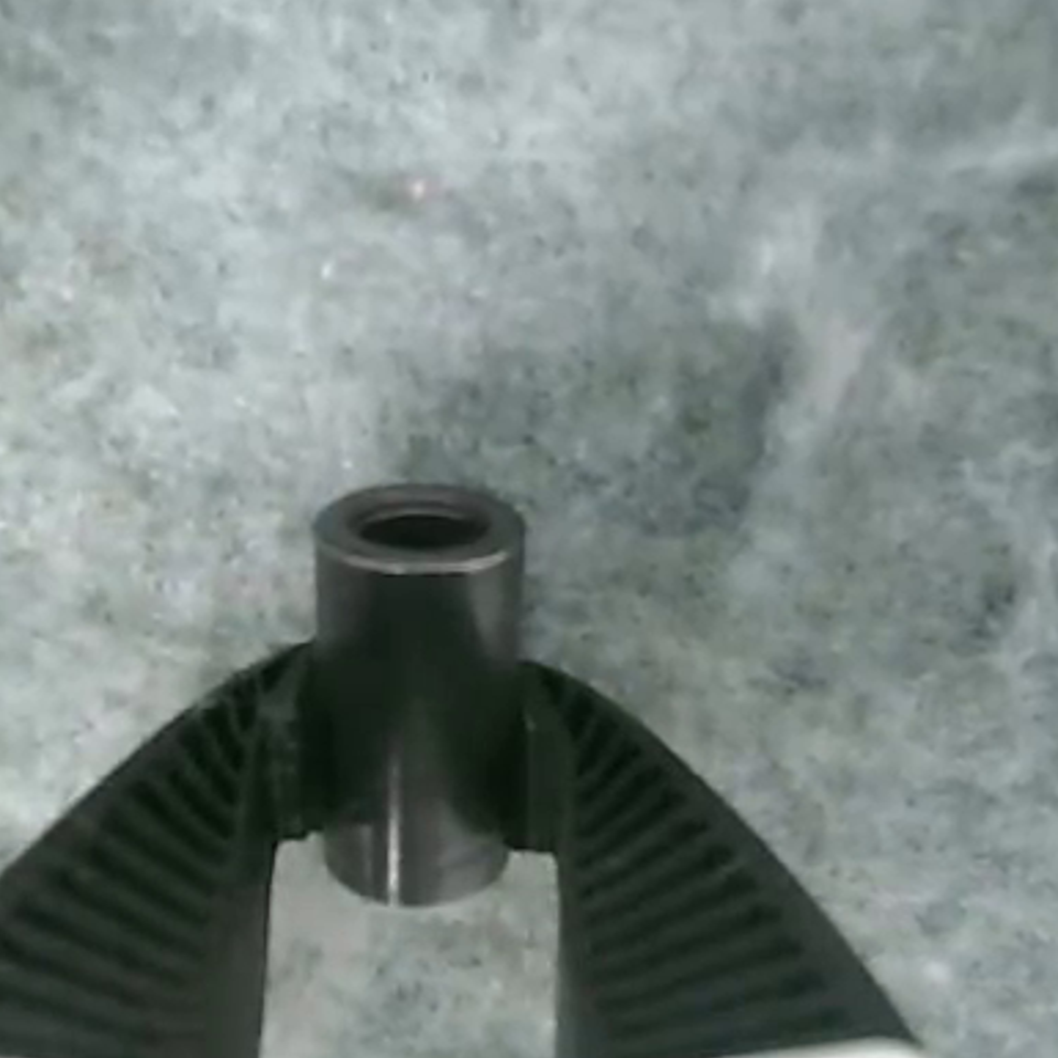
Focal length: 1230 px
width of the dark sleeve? 1.9 centimeters.
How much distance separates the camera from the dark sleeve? 10.7 centimeters.
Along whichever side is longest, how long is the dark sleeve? 4.0 centimeters.
